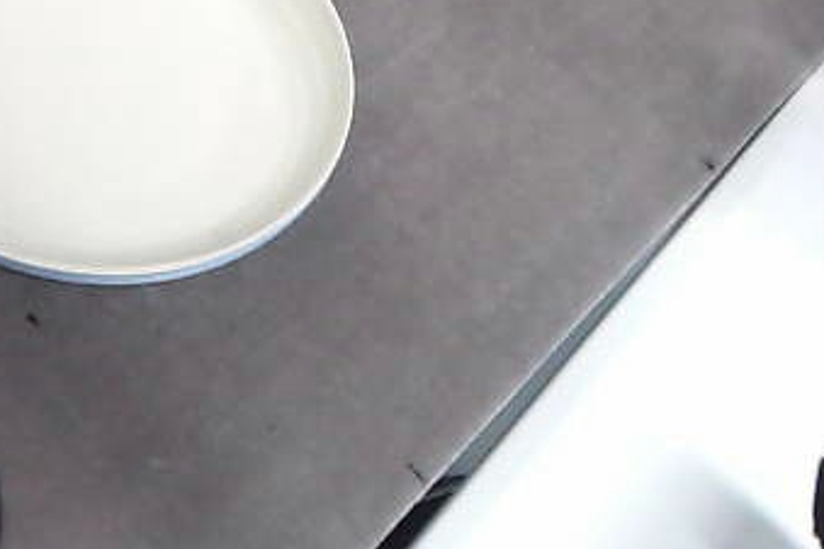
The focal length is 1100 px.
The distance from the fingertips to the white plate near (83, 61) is 37.8 centimetres.
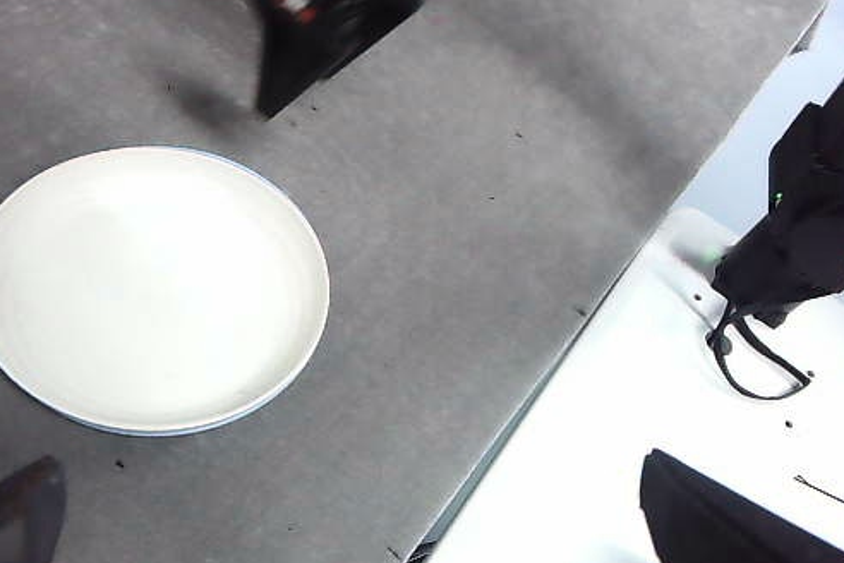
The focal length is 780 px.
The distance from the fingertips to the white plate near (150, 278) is 38.2 centimetres.
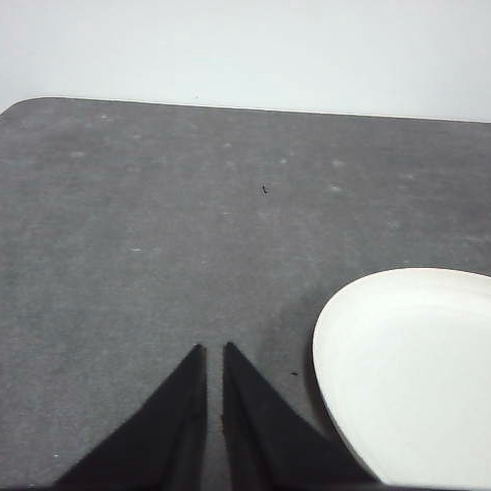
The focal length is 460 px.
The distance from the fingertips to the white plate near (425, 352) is 21.9 centimetres.
